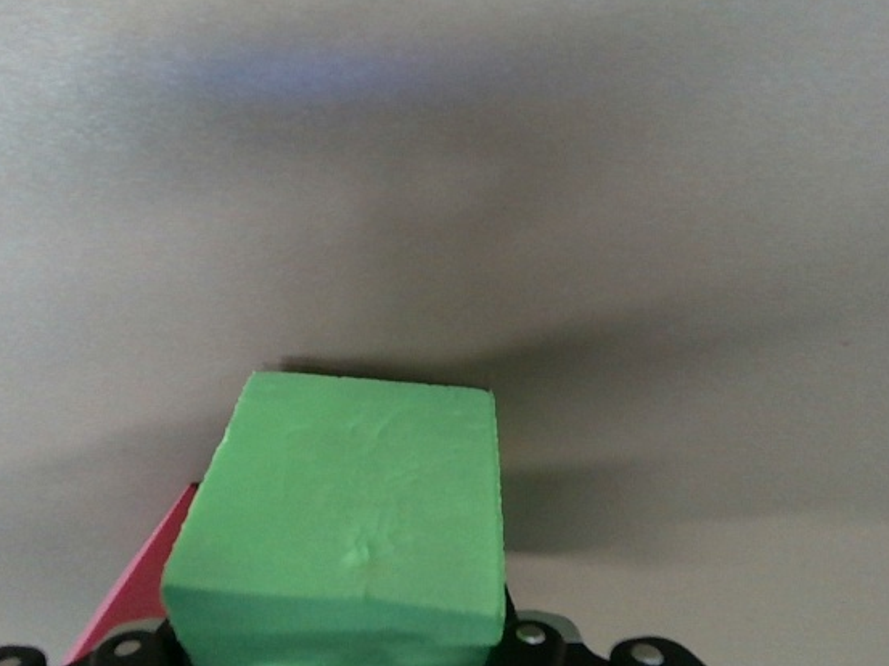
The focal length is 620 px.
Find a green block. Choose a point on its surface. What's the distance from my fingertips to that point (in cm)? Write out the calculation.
Where the fingertips would meet: pixel (355, 575), depth ≈ 16.4 cm
Green block: pixel (336, 562), depth ≈ 10.9 cm
Ahead = object depth − fingertip depth = 10.9 − 16.4 = -5.5 cm
Right of the fingertips ≈ 0.0 cm
Down from the fingertips ≈ -2.2 cm
Straight-line distance = √(ahead² + right² + down²) = √((-5.5)² + 0.0² + (-2.2)²) = 5.9 cm
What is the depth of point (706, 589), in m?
0.170
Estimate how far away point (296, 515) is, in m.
0.117
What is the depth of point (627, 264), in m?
0.125
